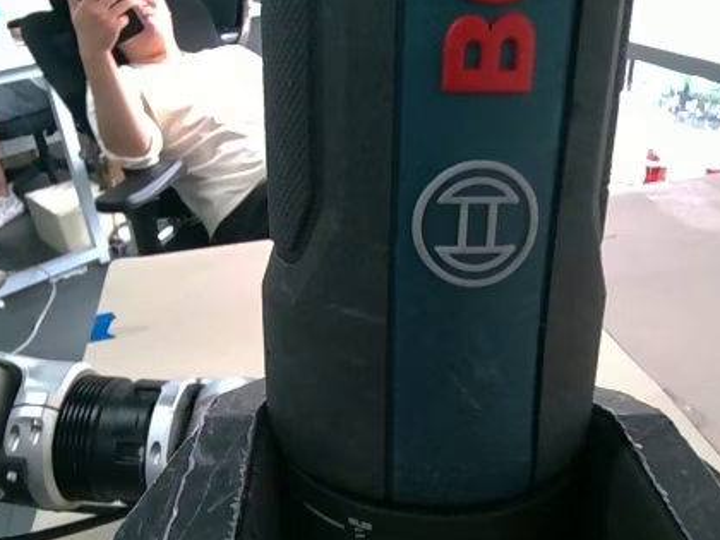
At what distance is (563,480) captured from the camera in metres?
0.07

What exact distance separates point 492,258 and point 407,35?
0.02 meters

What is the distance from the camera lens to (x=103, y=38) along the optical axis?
1.26 metres

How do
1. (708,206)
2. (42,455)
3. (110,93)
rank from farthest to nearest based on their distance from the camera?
(110,93)
(708,206)
(42,455)

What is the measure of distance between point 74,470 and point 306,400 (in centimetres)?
26.5

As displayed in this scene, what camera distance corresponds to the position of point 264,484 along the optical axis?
70 mm

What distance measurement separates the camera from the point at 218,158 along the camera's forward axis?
1428 millimetres

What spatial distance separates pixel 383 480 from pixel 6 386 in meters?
0.29

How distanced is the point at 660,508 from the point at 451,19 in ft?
0.16

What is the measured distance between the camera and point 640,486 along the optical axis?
64 millimetres

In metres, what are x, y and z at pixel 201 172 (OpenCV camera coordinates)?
(-0.332, -0.201, 1.429)

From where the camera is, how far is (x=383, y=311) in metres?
0.06

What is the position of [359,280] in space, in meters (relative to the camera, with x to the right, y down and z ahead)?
(0.000, 0.001, 0.063)

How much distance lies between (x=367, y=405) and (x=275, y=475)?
0.02m

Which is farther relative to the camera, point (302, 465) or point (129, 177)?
point (129, 177)

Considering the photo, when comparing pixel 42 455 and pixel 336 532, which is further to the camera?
pixel 42 455

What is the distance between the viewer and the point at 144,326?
0.56m

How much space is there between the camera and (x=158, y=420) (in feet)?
0.95

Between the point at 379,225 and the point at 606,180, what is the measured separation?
2.3 cm

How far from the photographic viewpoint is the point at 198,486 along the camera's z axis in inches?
2.53

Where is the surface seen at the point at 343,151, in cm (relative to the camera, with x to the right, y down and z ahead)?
(-0.2, -1.0, 6.1)

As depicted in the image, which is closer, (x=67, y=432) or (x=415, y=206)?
(x=415, y=206)

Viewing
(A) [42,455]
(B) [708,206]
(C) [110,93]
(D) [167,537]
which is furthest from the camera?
(C) [110,93]
